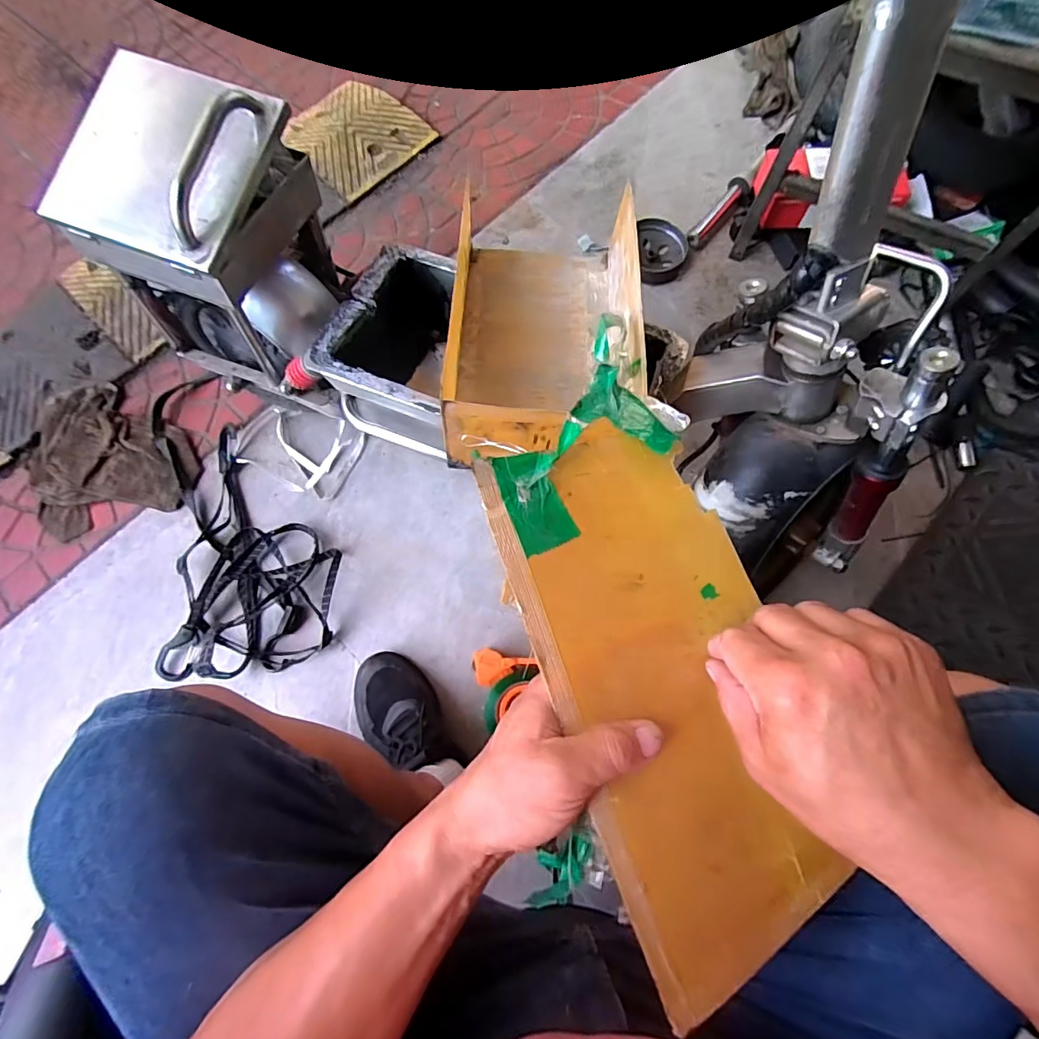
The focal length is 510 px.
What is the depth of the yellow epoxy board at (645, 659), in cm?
32.0
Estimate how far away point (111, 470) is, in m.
0.812
